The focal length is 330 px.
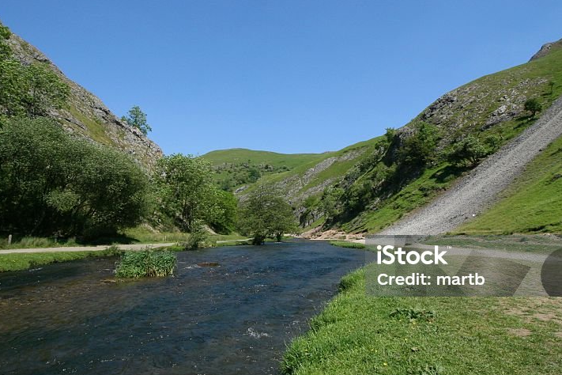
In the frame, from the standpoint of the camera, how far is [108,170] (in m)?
48.8

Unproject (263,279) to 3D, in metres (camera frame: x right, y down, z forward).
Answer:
(-1.39, 7.57, 27.38)

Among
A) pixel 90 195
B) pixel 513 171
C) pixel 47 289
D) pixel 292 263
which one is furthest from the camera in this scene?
pixel 513 171

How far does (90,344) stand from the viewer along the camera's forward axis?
13.3 metres

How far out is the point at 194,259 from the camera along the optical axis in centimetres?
4018

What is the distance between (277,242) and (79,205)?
131 feet

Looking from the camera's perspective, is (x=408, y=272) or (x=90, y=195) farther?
(x=90, y=195)

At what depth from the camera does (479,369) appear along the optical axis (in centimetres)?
823

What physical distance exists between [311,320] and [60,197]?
1648 inches

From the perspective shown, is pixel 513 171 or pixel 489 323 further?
pixel 513 171

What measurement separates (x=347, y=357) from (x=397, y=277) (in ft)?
45.5

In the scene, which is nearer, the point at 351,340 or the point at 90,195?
the point at 351,340

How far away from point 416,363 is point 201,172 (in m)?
73.7

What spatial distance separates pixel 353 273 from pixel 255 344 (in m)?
13.2

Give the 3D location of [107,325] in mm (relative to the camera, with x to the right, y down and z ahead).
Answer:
(-7970, 6345, 15511)

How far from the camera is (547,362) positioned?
329 inches

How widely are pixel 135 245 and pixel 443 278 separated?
44406 mm

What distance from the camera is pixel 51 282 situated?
78.3ft

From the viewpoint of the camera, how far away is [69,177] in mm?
46808

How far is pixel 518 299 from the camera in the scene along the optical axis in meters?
15.0

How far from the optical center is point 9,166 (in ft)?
135

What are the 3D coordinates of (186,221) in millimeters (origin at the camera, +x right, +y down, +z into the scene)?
(-22720, 8048, 80307)

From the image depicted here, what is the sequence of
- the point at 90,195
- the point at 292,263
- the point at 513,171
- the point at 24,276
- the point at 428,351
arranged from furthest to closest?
the point at 513,171, the point at 90,195, the point at 292,263, the point at 24,276, the point at 428,351
